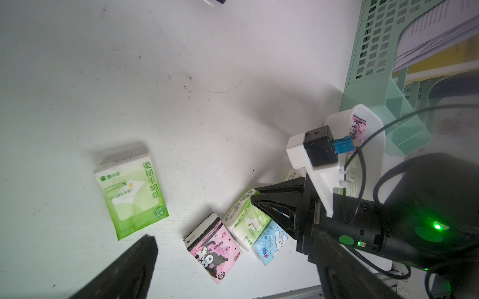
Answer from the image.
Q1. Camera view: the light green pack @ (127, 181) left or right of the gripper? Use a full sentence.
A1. Relative to the end effector, the light green pack @ (127, 181) falls on the left.

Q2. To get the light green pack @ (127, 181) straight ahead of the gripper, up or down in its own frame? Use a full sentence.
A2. To aim directly at the light green pack @ (127, 181), the end effector must shift, in its own frame, down.

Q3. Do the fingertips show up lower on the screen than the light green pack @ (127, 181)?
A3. Yes.

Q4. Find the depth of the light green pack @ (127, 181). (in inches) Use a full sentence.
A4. The distance between the lens and the light green pack @ (127, 181) is 6.9 in.

